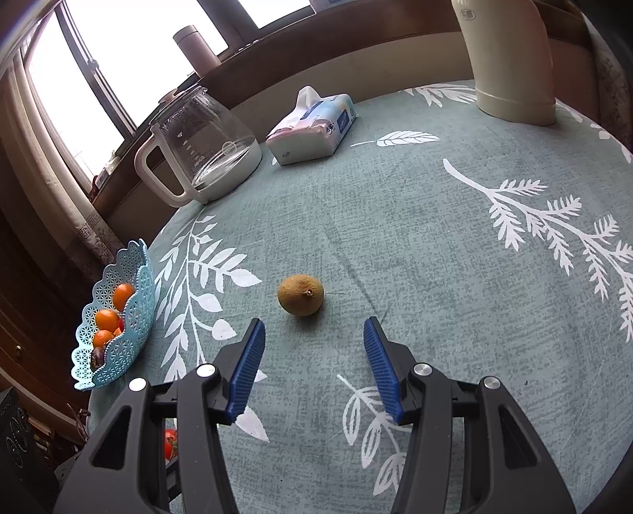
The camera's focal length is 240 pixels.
| pixel (316, 138) distance from lens (meters) | 0.27 |
| pixel (498, 335) vs pixel (221, 307) nearer camera | pixel (498, 335) |
| camera range to pixel (372, 358) (meters) | 0.10 |
| pixel (382, 449) camera range (meters) | 0.09 |
| pixel (379, 407) depth estimate (meters) | 0.10 |
